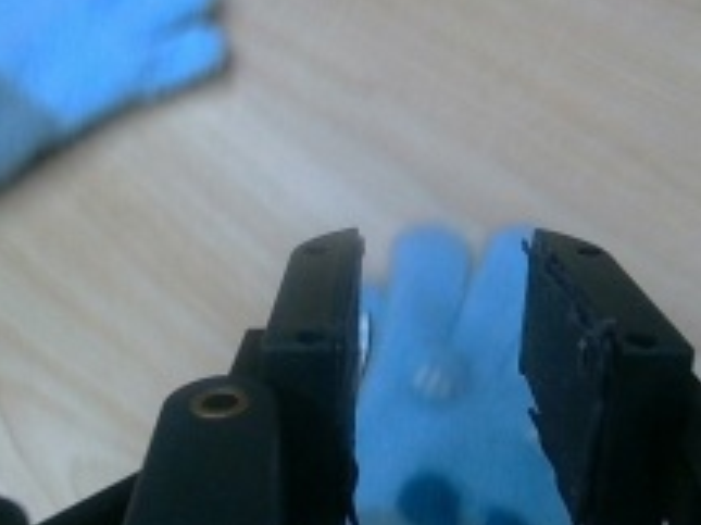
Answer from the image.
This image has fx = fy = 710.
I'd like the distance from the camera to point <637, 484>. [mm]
72
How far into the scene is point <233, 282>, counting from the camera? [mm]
188
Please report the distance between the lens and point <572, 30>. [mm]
218
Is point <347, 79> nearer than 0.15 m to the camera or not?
No.
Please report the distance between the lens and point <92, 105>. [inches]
8.1
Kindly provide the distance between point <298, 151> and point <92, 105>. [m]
0.060
